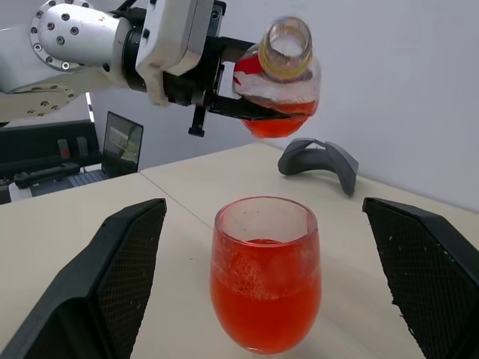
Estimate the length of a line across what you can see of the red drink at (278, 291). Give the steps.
True size ≈ 7.4 cm
Edges: (210, 291), (320, 291)
Size in the image = 320 − 210 = 110 px
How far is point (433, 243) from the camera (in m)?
0.068
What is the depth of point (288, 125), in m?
0.226
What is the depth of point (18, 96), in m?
0.240
